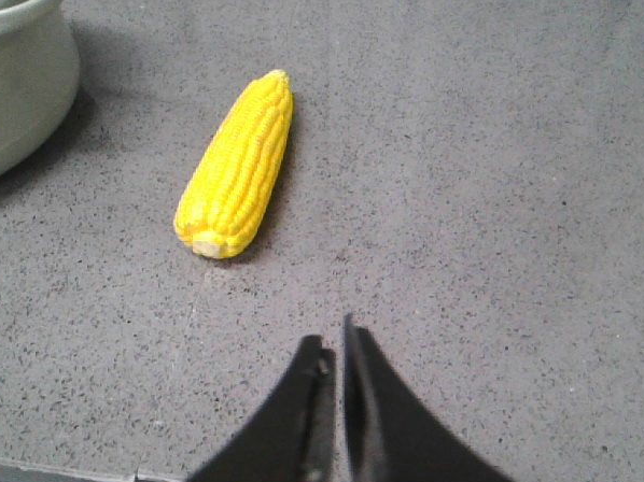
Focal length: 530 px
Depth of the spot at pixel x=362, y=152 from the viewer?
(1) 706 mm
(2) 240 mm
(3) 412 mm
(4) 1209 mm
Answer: (3) 412 mm
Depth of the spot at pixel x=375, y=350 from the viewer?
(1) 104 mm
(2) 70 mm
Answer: (1) 104 mm
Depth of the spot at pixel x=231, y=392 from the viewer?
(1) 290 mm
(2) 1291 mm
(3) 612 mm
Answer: (1) 290 mm
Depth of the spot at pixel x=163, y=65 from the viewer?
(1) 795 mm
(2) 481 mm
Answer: (2) 481 mm
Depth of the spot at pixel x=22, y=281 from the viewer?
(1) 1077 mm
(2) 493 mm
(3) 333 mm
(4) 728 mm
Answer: (3) 333 mm
